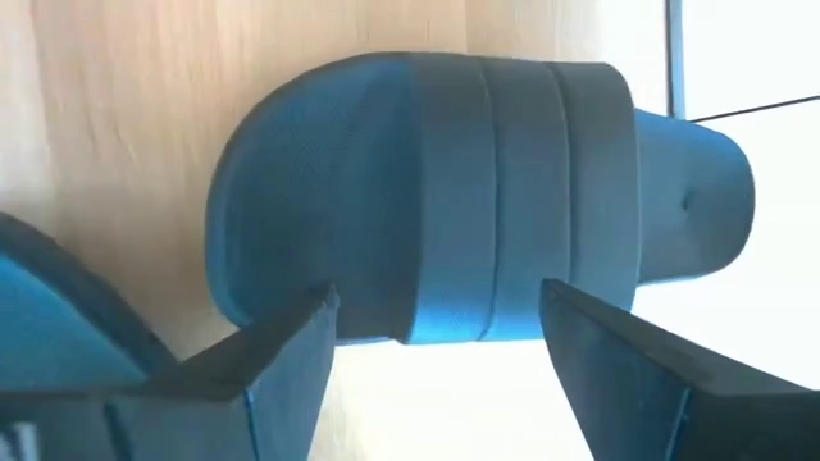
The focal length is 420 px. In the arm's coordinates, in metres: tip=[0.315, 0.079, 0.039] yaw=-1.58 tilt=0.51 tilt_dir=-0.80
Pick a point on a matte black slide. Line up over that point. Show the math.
Matte black slide: at (436, 192)
Where the gripper would land: (440, 297)
Offset right in the picture ~ -0.002 m
Offset up in the picture ~ 0.028 m
Picture right, in the arm's axes = (cos(yaw), sin(yaw)) = (cos(-1.58), sin(-1.58)) = (-0.009, -1.000)
Picture up, in the arm's axes = (-sin(yaw), cos(yaw)) = (1.000, -0.009)
Move = offset right * picture right + offset up * picture up = -0.002 * (-0.009, -1.000) + 0.028 * (1.000, -0.009) = (0.028, 0.002) m
Goal = tip + move = (0.315, 0.079) + (0.028, 0.002) = (0.343, 0.081) m
Length of the move = sqrt(0.028**2 + 0.002**2) = 0.028 m
Already lined up (within 0.02 m)? 0.028 >= 0.02, so no
